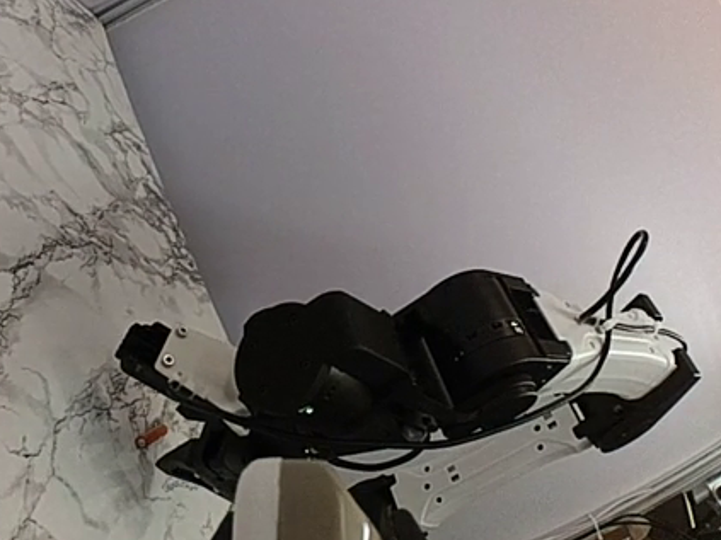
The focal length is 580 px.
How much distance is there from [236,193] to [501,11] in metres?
0.47

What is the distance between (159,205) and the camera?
0.70m

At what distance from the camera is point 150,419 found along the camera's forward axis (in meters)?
0.44

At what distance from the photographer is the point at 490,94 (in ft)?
2.55

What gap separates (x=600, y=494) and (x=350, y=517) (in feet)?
2.82

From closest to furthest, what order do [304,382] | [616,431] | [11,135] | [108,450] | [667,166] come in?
[304,382]
[108,450]
[11,135]
[616,431]
[667,166]

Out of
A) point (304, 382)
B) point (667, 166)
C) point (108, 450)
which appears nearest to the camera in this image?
point (304, 382)

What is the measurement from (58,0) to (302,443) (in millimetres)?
610

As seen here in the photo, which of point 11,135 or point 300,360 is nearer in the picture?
point 300,360

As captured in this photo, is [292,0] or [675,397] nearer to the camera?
[675,397]

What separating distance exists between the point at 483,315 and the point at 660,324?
0.25 m

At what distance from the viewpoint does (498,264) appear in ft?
2.56

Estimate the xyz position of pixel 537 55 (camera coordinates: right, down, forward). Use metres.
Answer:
(0.264, -0.309, 0.776)

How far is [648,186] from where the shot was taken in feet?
2.54

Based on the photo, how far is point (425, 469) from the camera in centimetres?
53.5

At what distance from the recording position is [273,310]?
0.29 meters

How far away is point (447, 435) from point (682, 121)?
0.71 meters

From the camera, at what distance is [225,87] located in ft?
2.57

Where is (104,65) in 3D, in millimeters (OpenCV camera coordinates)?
(-340, -272, 682)

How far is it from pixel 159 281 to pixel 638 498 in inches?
29.42

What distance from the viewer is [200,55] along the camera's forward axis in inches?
30.81

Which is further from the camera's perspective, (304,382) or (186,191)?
(186,191)

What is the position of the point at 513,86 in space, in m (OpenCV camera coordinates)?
(0.223, -0.260, 0.778)
